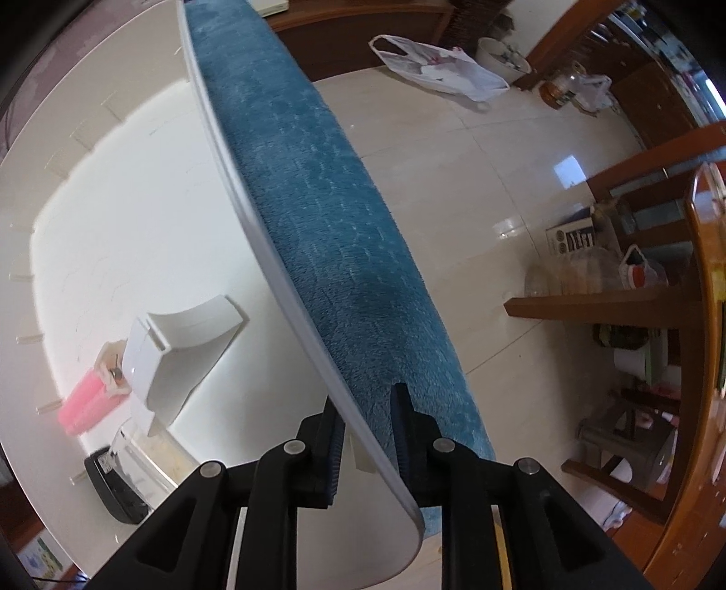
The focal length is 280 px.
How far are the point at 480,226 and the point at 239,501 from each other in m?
0.949

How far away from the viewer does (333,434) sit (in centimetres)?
8.9

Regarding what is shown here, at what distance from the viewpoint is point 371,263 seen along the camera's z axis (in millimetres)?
133

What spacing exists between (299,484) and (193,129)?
0.206m

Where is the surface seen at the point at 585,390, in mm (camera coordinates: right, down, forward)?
(977, 313, 942)

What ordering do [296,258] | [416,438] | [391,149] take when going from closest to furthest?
[416,438], [296,258], [391,149]

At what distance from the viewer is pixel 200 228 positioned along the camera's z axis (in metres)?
0.130

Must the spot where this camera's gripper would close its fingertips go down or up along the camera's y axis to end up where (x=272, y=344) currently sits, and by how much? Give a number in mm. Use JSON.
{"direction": "up", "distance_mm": 25}

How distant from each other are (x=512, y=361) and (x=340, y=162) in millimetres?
925

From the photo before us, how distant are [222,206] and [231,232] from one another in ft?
0.058

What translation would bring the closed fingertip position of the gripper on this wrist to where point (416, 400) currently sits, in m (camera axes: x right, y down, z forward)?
(0.024, 0.004, 0.007)

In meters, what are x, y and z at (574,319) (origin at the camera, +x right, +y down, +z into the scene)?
(0.525, -0.003, 0.567)

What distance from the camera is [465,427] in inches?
5.55

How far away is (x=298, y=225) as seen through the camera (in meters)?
0.128

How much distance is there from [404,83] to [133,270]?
1152 mm

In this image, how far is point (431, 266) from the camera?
32.05 inches

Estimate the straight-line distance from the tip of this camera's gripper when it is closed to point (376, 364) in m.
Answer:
0.016

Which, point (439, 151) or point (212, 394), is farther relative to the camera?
point (439, 151)

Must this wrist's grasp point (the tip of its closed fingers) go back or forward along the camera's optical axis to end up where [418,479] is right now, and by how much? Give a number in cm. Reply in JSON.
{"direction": "back", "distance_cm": 6.0}

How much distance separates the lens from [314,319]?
130mm

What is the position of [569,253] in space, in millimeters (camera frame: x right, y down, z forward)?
(675, -224, 736)

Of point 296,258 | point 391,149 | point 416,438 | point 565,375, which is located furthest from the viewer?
point 565,375

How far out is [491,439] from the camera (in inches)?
34.21

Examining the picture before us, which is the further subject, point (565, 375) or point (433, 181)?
point (565, 375)

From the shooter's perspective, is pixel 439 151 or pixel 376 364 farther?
pixel 439 151

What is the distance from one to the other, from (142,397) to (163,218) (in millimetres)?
109

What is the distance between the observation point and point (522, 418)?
88.7 cm
